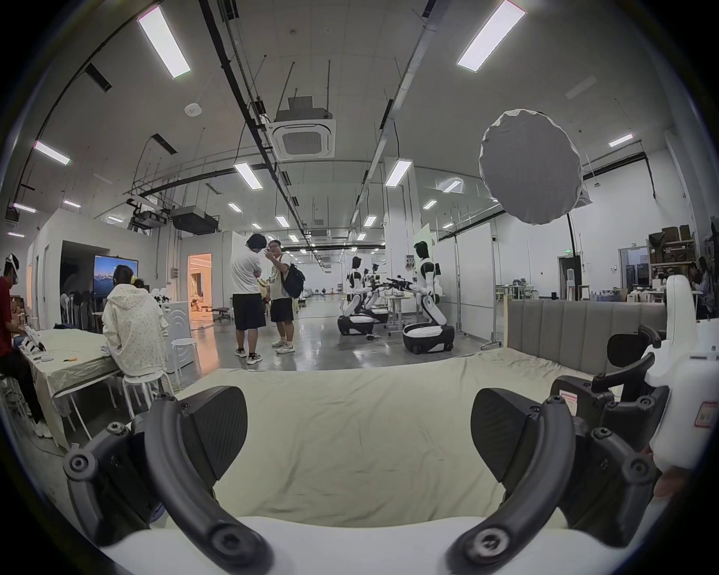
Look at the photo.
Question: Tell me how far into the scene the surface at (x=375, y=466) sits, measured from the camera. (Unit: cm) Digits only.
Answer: 42.4

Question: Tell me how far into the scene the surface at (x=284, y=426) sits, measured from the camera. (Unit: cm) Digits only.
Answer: 60.4

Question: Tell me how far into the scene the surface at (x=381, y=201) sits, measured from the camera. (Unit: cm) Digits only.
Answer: 769.6

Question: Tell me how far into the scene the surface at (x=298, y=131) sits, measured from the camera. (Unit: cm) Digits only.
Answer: 253.2

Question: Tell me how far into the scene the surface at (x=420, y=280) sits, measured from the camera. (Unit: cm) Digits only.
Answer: 294.5

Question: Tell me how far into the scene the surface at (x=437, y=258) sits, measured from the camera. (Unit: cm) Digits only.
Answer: 438.1

